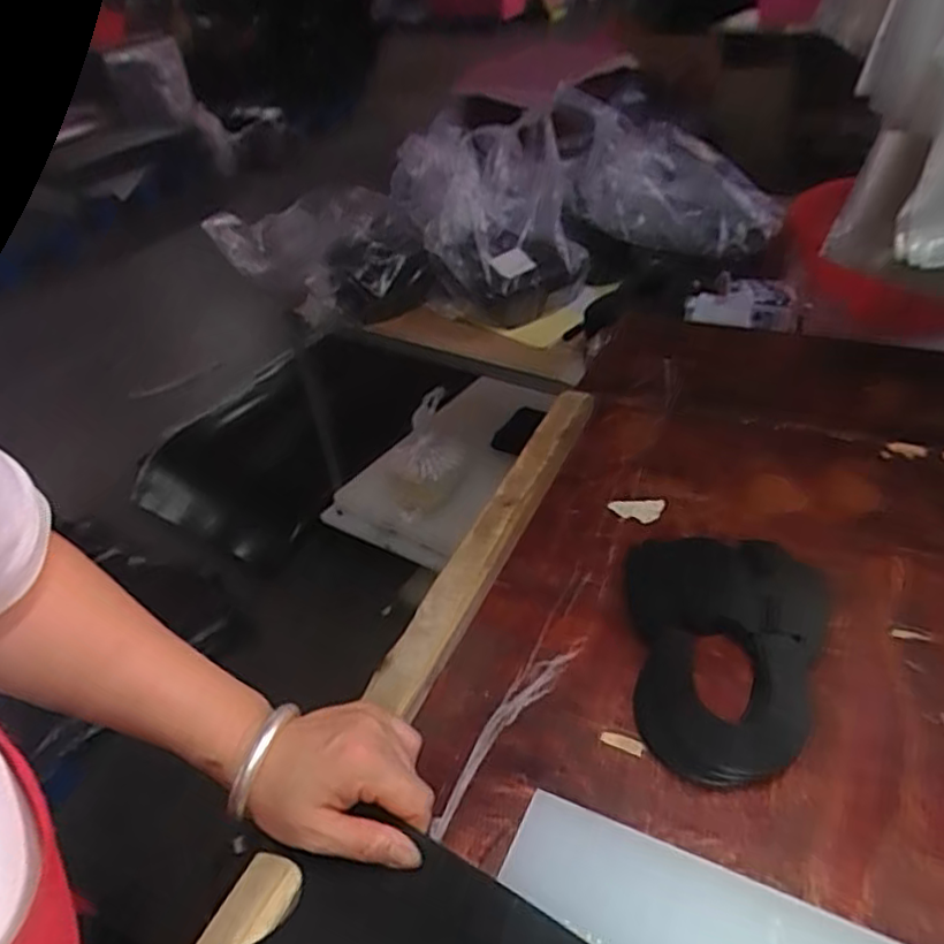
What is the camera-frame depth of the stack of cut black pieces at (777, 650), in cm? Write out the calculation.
Opposite edges: (726, 540), (726, 787)
Real size across the view ≈ 16.6 cm
Apparent size = 787 − 540 = 247 px
Focal length ≈ 730 px
Distance = focal length × real size / apparent size = 730 × 16.6 / 247 = 49.1 cm
